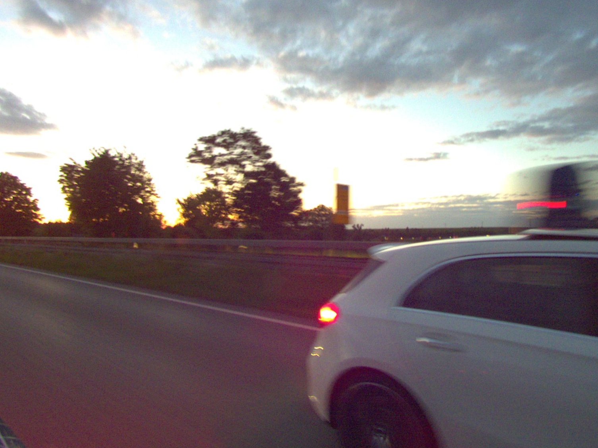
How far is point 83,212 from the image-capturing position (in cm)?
4846

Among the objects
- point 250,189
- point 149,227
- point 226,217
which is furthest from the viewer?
point 149,227

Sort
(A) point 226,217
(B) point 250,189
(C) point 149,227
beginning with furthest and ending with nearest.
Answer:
(C) point 149,227, (A) point 226,217, (B) point 250,189

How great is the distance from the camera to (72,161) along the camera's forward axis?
1923 inches

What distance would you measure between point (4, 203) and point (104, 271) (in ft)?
269

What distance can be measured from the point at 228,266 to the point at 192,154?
23545mm

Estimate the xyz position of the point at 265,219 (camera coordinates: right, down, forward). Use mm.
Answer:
(-2453, -339, 28974)

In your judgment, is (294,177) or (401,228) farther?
(294,177)

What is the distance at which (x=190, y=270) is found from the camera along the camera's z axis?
1212cm

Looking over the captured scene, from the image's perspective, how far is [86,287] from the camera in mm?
10689

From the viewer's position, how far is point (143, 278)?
37.6 ft

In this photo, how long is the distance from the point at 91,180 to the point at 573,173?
1813 inches

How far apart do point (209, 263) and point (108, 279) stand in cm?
295

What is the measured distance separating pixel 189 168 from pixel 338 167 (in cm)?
1545

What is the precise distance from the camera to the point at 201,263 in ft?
39.7

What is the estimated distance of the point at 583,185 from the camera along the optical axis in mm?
11604

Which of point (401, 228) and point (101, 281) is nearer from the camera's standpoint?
point (401, 228)

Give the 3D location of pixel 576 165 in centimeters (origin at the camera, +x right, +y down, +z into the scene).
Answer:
(833, -172, 1177)

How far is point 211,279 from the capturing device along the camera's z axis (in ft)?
33.3

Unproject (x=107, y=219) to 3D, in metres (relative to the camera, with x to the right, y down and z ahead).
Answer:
(-21.99, -0.50, 46.00)

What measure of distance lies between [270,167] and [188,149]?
7.92m

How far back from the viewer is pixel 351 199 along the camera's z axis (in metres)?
25.5

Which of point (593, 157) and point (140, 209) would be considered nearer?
point (593, 157)
